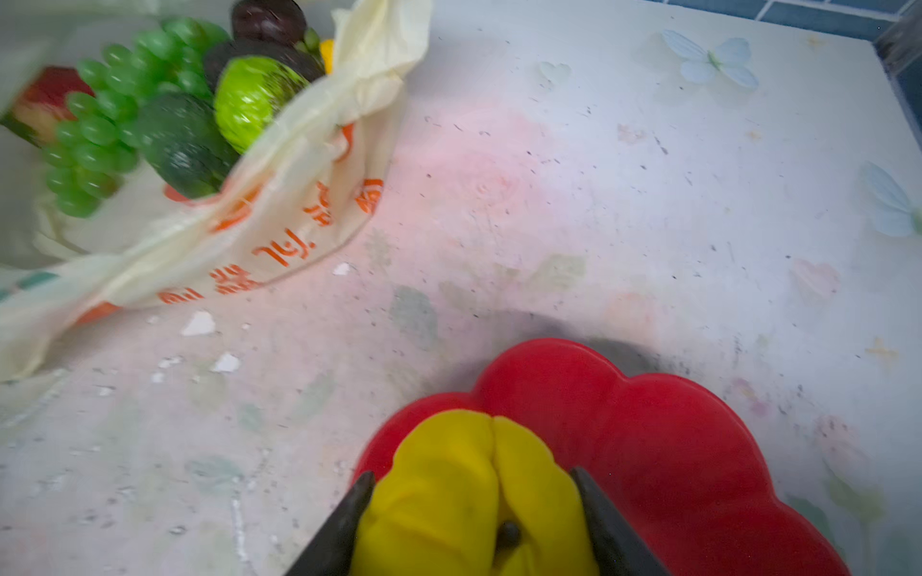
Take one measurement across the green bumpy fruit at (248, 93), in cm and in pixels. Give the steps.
Physical size ~ 5.8 cm
Edge pixels: (218, 126), (278, 62)
Size in the image = sqrt((278 - 218)**2 + (126 - 62)**2) = 88 px
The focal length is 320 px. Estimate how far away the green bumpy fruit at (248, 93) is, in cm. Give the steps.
Depth = focal length * physical size / size in the image = 320 * 5.8 / 88 = 21.1 cm
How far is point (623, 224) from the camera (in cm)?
28.0
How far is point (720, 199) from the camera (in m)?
0.297
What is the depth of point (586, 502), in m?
0.079
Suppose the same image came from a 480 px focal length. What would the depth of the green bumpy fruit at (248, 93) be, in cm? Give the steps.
Depth = focal length * physical size / size in the image = 480 * 5.8 / 88 = 31.6 cm
